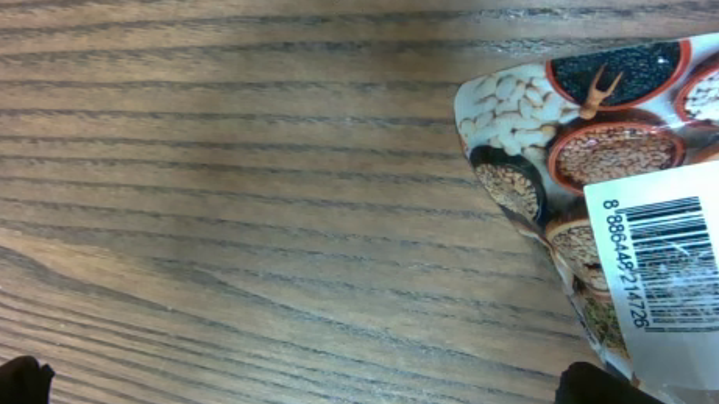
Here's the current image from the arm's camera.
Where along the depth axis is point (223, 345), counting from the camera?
It's 14.6 cm away.

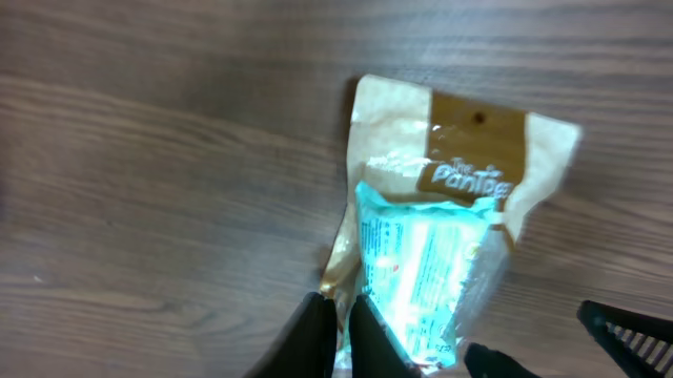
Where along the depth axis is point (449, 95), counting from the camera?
It's 21.8 cm away.

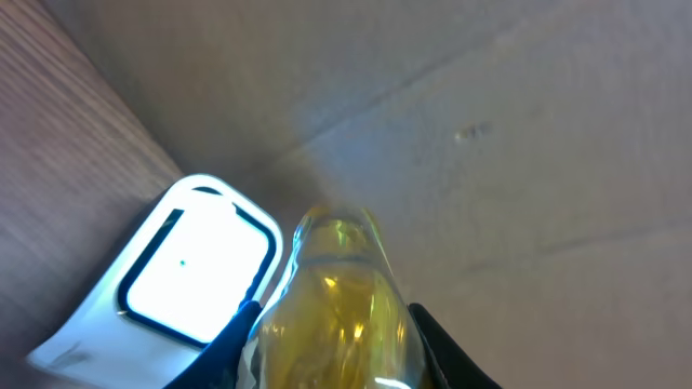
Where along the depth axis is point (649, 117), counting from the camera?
It's 17.2 cm away.

